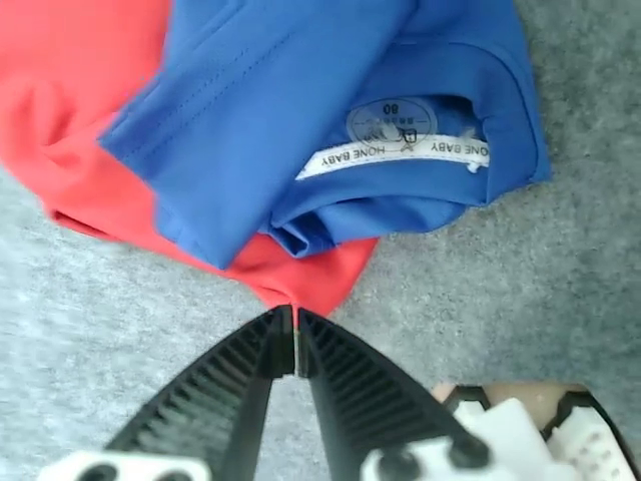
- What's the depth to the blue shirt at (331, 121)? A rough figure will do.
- about 7 inches
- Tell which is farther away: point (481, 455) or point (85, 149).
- point (85, 149)
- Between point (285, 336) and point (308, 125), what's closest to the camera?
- point (285, 336)
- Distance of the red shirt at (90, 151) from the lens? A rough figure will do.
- about 7 inches
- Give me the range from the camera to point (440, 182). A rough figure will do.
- about 8 inches
